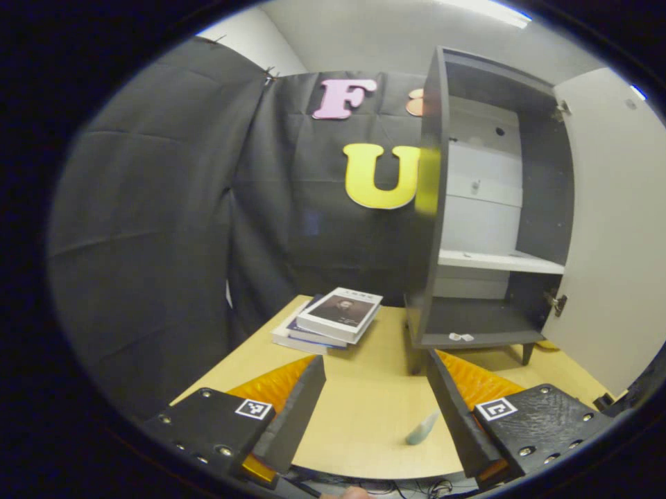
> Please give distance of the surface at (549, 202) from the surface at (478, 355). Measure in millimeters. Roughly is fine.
585
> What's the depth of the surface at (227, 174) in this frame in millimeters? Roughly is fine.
919
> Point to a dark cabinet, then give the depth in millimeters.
(481, 208), 610 mm
